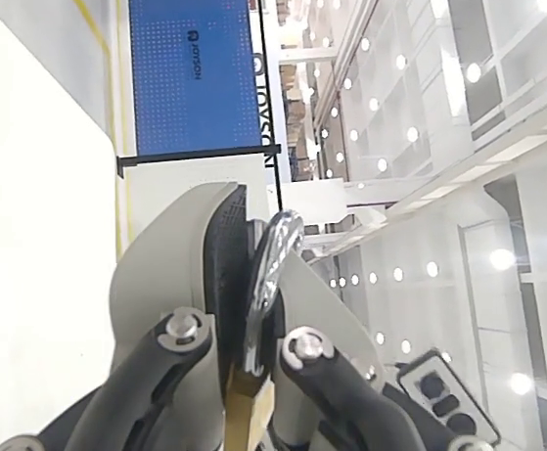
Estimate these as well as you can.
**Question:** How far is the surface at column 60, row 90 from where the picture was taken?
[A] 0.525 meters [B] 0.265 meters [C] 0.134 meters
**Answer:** [A] 0.525 meters

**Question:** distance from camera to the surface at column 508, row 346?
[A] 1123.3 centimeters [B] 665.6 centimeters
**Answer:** [B] 665.6 centimeters

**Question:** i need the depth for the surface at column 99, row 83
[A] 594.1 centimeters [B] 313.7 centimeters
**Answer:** [B] 313.7 centimeters

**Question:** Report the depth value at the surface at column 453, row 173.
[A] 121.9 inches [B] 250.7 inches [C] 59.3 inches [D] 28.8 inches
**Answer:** [B] 250.7 inches

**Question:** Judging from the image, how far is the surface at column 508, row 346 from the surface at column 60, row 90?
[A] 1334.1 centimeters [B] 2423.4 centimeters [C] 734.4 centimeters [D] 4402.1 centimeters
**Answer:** [C] 734.4 centimeters

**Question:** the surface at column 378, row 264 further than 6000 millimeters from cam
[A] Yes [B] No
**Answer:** [A] Yes

